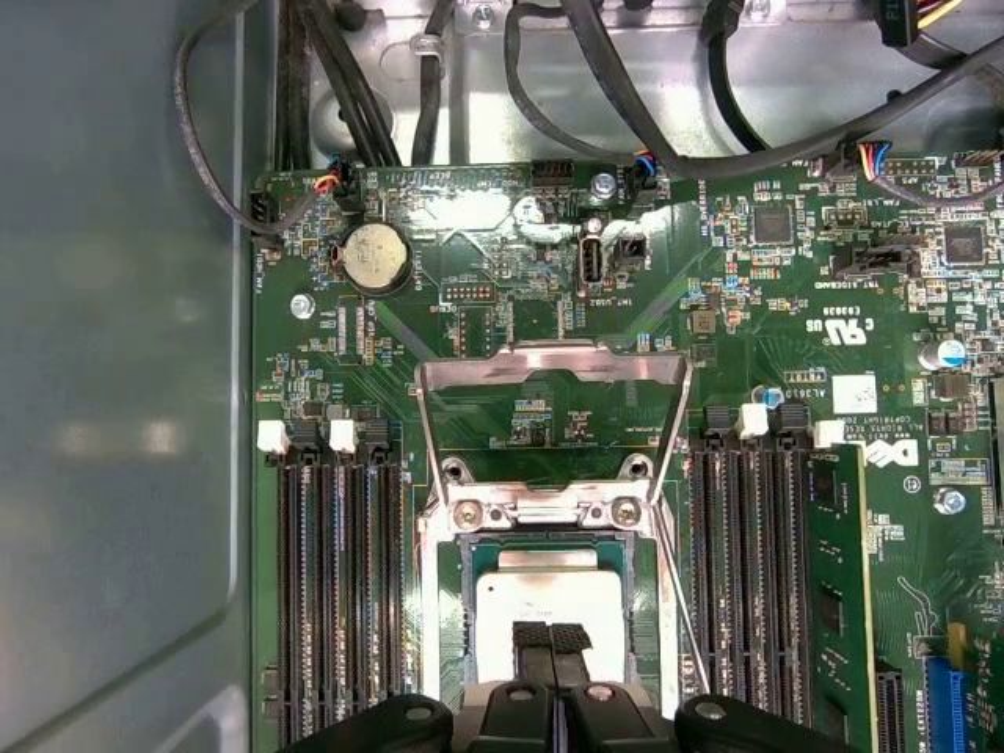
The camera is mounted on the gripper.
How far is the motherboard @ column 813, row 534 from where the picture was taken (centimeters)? Around 17.7 centimeters.
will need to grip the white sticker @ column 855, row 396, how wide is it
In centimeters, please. Around 1.3 centimeters.
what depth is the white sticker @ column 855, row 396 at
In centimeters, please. Around 18.7 centimeters.
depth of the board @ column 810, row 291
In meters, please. Around 0.190 meters.
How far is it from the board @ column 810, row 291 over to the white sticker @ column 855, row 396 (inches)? Around 1.4 inches.
